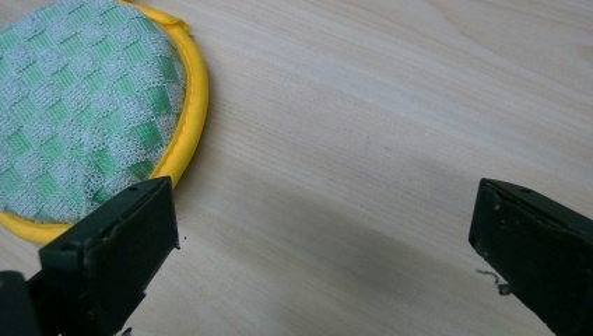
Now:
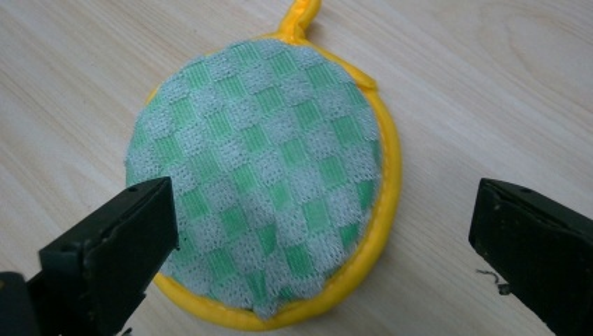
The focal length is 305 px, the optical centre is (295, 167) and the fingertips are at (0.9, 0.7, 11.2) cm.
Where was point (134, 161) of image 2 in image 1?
out of view
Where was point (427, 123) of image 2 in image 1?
[236, 47]
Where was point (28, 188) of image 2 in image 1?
out of view
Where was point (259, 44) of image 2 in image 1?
[62, 3]
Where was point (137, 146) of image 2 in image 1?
out of view
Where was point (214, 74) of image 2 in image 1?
[24, 34]
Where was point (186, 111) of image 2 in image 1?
[3, 69]
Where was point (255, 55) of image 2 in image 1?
[59, 12]
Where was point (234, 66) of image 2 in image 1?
[40, 24]
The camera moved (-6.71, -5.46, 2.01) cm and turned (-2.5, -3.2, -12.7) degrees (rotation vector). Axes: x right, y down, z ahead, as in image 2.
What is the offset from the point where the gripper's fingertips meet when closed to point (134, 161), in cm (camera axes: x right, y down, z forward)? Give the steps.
In image 1: out of view, so can't triangulate
Depth ≈ 11.9 cm
Right of the camera = (x − centre x) × depth ÷ focal length = (134 − 295) × 11.9 ÷ 305 = -6.3 cm
Down from the camera = (y − centre y) × depth ÷ focal length = (161 − 167) × 11.9 ÷ 305 = -0.2 cm
Offset = (right, down, depth) − fingertips = (-6.3, -0.2, 11.9) − (0.9, 0.7, 11.2) = (-7.2, -0.9, 0.7) cm
Would the fingertips close on that exact spot? no
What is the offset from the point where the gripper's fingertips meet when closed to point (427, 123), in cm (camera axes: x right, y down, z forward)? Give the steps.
In image 1: (236, 47)
Lens distortion: small
Without the rotation = (236, 47) rotated by (2.5, 3.2, 12.7) degrees = (282, 24)
Disparity in x = 282 − 427 = -145 px
Pixels from centre = 282 − 295 = -13 px
Depth = (focal length × move right − pixels from centre × move ahead) ÷ disparity = (305 × (-6.71) − (-13) × 2.01) ÷ (-145) = (-2046.55 − (-26.13)) ÷ (-145) = -2020.42 ÷ (-145) = 13.9 cm
Right of the camera = (x − centre x) × depth ÷ focal length = (427 − 295) × 13.9 ÷ 305 = 6.0 cm
Down from the camera = (y − centre y) × depth ÷ focal length = (123 − 167) × 13.9 ÷ 305 = -2.0 cm
Offset = (right, down, depth) − fingertips = (6.0, -2.0, 13.9) − (0.9, 0.7, 11.2) = (5.1, -2.7, 2.7) cm
Would the fingertips close on that exact spot? no
